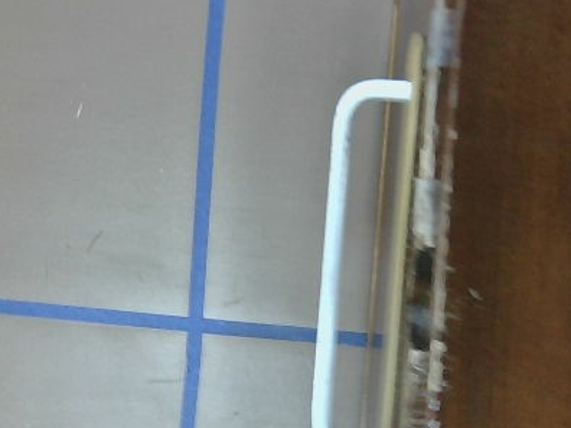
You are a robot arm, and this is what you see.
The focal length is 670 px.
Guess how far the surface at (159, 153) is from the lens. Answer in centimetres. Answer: 44.4 centimetres
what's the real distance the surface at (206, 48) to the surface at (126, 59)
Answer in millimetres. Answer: 53 millimetres
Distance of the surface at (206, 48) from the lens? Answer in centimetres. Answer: 44.1 centimetres
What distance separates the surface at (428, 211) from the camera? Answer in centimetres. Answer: 24.0 centimetres
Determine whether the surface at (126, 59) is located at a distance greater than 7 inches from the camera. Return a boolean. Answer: true
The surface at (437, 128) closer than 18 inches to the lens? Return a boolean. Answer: true
